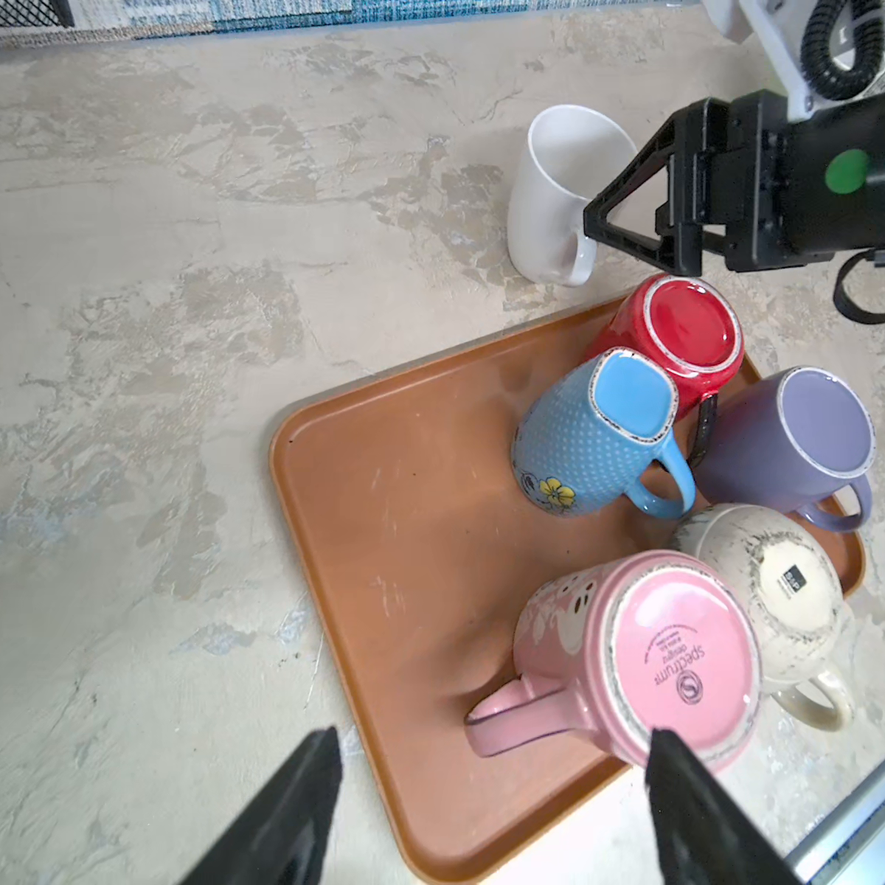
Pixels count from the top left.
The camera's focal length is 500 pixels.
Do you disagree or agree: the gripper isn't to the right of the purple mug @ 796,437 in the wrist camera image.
Agree.
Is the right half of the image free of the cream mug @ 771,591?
No.
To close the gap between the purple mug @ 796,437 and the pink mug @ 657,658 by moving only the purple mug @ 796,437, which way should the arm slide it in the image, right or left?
Left.
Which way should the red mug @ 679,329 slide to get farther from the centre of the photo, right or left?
Right.
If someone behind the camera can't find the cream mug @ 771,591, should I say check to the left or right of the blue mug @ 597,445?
Right.
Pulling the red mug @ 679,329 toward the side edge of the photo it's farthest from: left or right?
Left.
